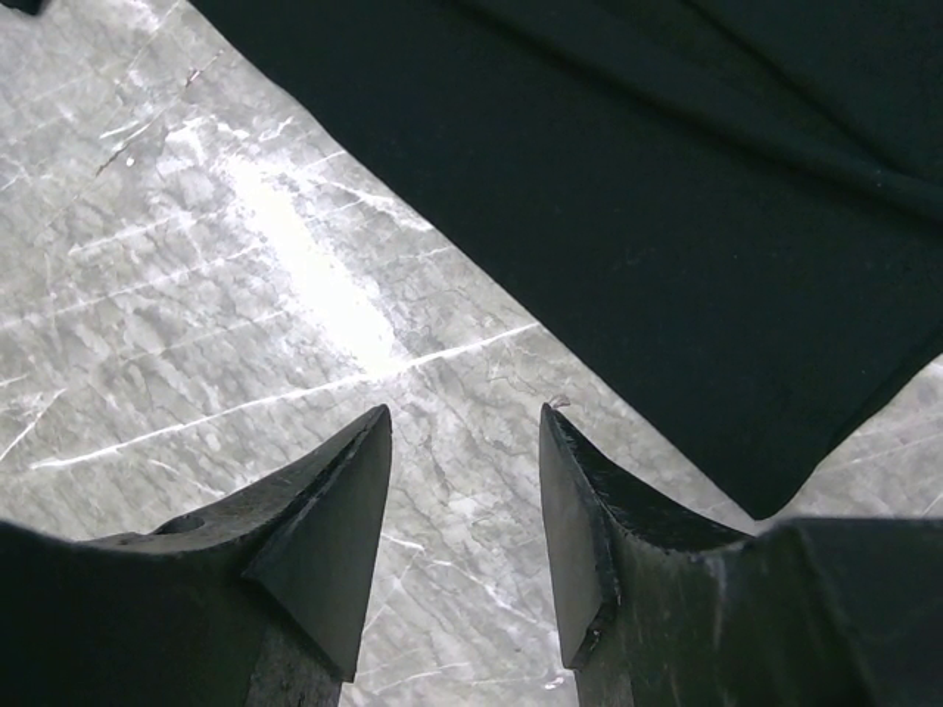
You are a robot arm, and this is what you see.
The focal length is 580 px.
What's the lateral misalignment of the black cloth located at (712, 209) relative to the jaws (mm)?
=> 98 mm to the right
How far does the hand have to reach forward to get level with the black cloth located at (712, 209) (mm)?
=> 115 mm
